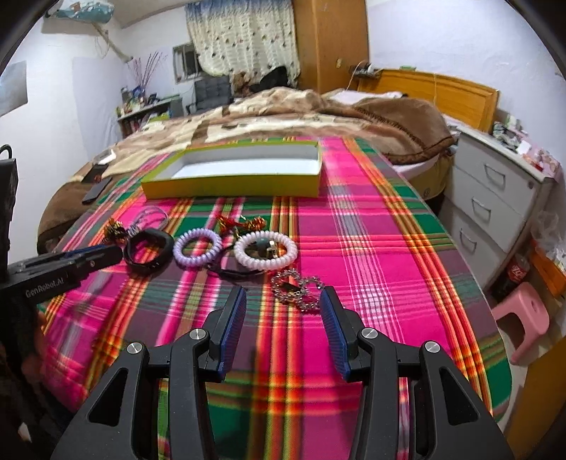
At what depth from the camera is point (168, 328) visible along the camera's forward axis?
143 millimetres

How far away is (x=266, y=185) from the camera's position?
10.69 inches

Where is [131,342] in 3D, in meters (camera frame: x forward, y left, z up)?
(0.129, 0.121, -0.085)

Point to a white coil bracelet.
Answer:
(265,249)

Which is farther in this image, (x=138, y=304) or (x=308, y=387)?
(x=138, y=304)

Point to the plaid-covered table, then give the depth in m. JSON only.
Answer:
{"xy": [371, 248], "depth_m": 0.200}

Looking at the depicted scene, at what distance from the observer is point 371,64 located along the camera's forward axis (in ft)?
4.632

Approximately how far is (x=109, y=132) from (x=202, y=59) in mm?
1372

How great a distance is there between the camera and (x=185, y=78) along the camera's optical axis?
6.594 ft

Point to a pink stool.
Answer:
[524,318]

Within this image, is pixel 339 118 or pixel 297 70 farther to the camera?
pixel 297 70

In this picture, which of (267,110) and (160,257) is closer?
(160,257)

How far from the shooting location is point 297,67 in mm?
2029

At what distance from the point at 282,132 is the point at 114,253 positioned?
731 mm

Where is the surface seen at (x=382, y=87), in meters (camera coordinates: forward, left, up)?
(1.371, -0.850, 1.264)

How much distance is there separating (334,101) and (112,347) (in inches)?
65.21

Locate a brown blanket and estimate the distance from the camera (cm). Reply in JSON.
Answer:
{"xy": [283, 113], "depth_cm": 106.6}

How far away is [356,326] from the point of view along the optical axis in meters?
0.082

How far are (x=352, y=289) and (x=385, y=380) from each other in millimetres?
117

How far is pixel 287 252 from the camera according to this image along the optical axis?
0.624 ft

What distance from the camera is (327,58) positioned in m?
1.494
